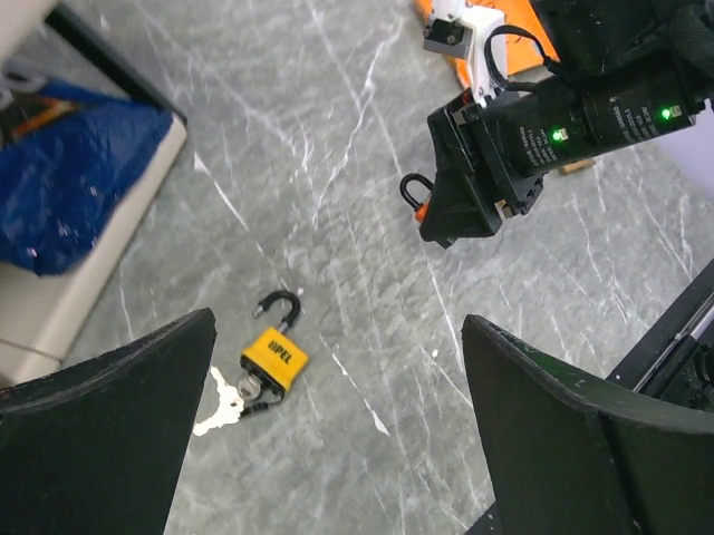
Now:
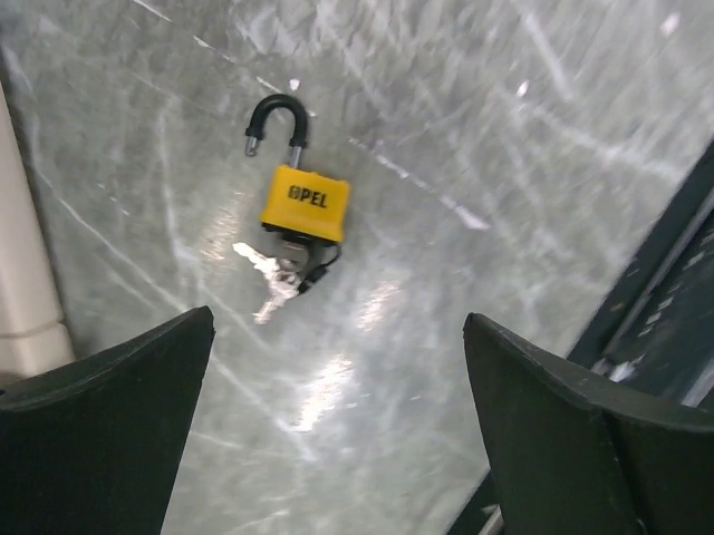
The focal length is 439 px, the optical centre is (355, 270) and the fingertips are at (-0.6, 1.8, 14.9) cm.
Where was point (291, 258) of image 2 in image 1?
[247, 389]
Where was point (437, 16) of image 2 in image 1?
[396, 292]
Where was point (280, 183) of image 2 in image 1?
[266, 336]
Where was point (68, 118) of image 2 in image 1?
[160, 248]
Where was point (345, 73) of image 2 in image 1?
[332, 298]
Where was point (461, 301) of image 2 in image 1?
[354, 485]
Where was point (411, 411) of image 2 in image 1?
out of view
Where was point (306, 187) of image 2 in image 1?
[281, 345]
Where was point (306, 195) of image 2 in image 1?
[279, 350]
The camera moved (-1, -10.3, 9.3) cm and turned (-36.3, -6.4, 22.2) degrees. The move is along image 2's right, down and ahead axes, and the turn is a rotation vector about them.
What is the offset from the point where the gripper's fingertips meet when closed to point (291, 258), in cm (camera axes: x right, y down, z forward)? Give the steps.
Same point in image 1: (247, 389)
Lens distortion: small
With the camera's turn undone = (247, 389) rotated by (36.3, 6.4, -22.2) degrees = (295, 131)
Disparity in y = 131 - 258 = -127 px
Pixels from centre = 131 - 270 = -139 px
Depth = (focal length * move down - pixels from centre * move ahead) / disparity = (439 * (-10.3) - (-139) * 9.3) / (-127) = (-4521.7 - (-1292.7)) / (-127) = -3229 / (-127) = 25.4 cm
Right of the camera = (x - centre x) * depth / focal length = (291 - 355) * 25.4 / 439 = -3.7 cm
Down from the camera = (y - centre y) * depth / focal length = (258 - 270) * 25.4 / 439 = -0.7 cm
From the fingertips = (right, down, depth) - fingertips = (-3.7, -0.7, 25.4) - (-0.6, 1.8, 14.9) = (-3.1, -2.5, 10.5) cm
Is that point where the fingertips would close? no
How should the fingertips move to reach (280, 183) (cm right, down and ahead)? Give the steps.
Same point in image 1: (266, 336)
Lens distortion: small
With the camera's turn undone = (266, 336) rotated by (36.3, 6.4, -22.2) degrees = (287, 71)
Disparity in y = 71 - 183 = -112 px
Pixels from centre = 71 - 270 = -199 px
Depth = (focal length * move down - pixels from centre * move ahead) / disparity = (439 * (-10.3) - (-199) * 9.3) / (-112) = (-4521.7 - (-1850.7)) / (-112) = -2671 / (-112) = 23.8 cm
Right of the camera = (x - centre x) * depth / focal length = (280 - 355) * 23.8 / 439 = -4.1 cm
Down from the camera = (y - centre y) * depth / focal length = (183 - 270) * 23.8 / 439 = -4.7 cm
From the fingertips = (right, down, depth) - fingertips = (-4.1, -4.7, 23.8) - (-0.6, 1.8, 14.9) = (-3.5, -6.5, 8.9) cm
Is that point where the fingertips would close? no
